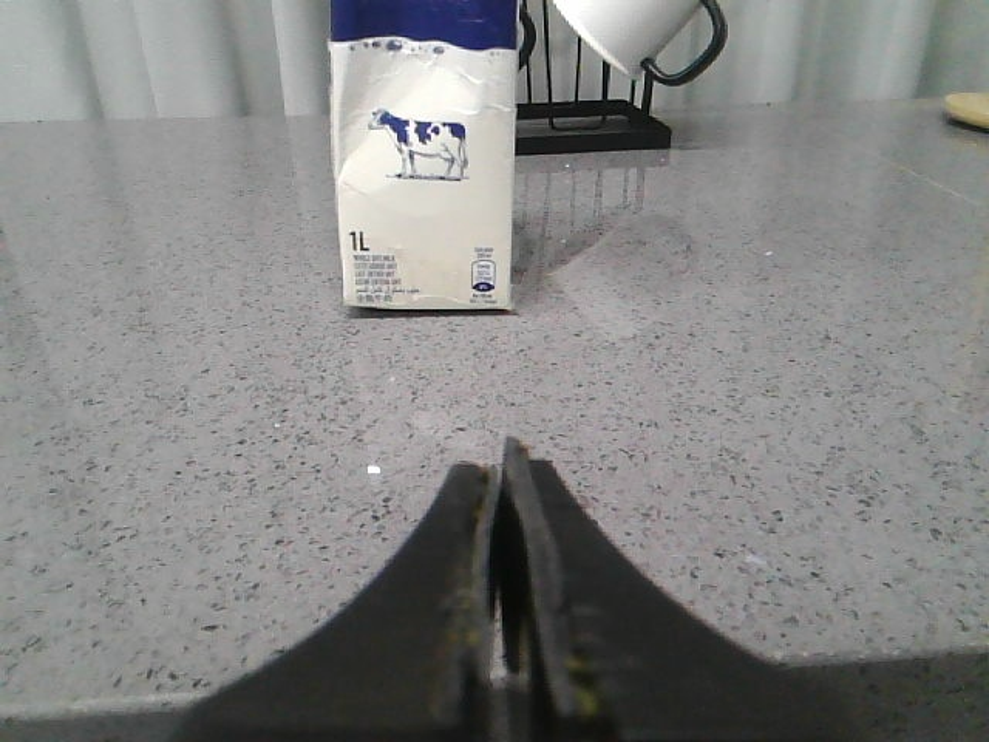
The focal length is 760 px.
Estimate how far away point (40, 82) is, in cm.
69.3
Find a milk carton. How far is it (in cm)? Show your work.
Position in the image: (421, 70)
Edge pixels: (333, 154), (513, 154)
Size in pixels = 513 - 333 = 180 px
Real size ~ 7.2 cm
Distance from the camera = focal length * real size / size in pixels = 760 * 7.2 / 180 = 30.4 cm
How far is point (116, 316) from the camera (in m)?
0.34
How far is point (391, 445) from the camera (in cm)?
24.7
